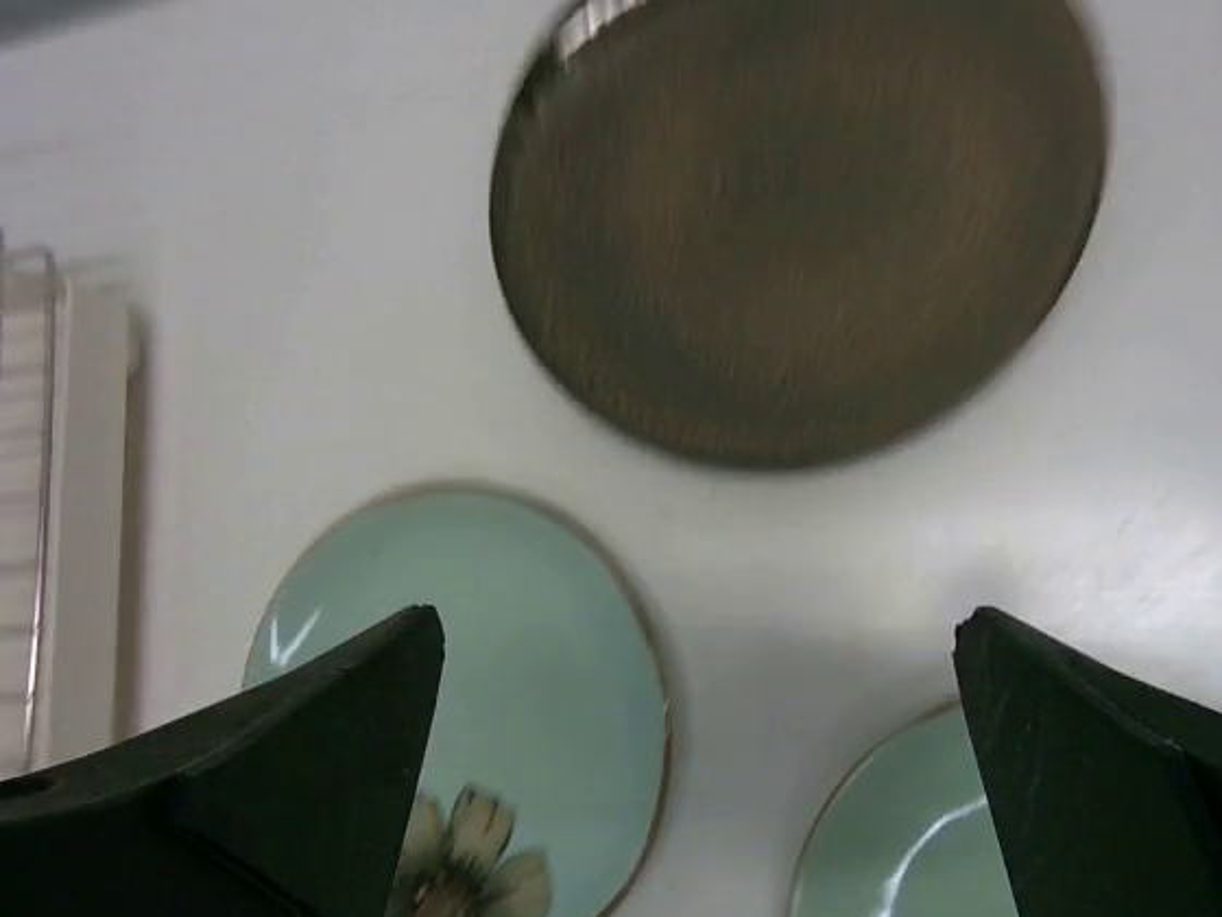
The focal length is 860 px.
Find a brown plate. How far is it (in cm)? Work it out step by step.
Location: (793, 204)
Edges: (492, 216), (1092, 216)
Size in the image = 1092 − 492 = 600 px
Real size ≈ 23.2 cm
Distance from the camera = focal length × real size / size in the image = 860 × 23.2 / 600 = 33.3 cm
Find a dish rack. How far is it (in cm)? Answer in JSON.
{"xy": [66, 335], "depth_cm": 39.0}
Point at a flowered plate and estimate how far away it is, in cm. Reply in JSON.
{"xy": [546, 767], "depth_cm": 34.1}
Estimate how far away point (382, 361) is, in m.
0.38
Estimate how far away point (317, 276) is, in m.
0.40
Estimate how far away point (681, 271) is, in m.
0.34
